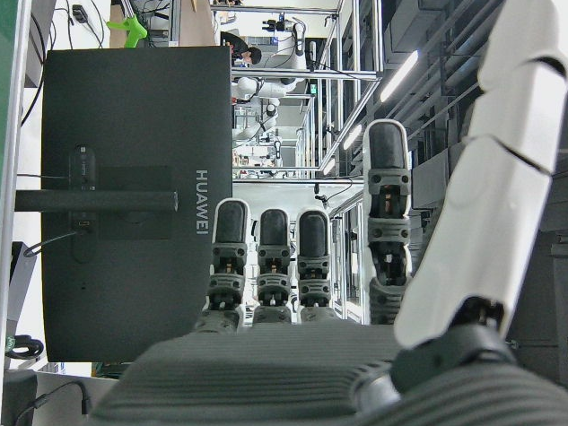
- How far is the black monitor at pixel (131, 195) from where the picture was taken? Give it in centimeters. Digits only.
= 61.4
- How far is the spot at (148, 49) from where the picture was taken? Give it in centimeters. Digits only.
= 70.2
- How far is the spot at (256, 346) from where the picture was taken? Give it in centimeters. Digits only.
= 10.6
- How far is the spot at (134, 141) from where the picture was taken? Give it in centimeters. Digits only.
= 68.8
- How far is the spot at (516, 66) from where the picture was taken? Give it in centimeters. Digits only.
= 9.0
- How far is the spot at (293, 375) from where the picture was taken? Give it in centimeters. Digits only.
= 9.4
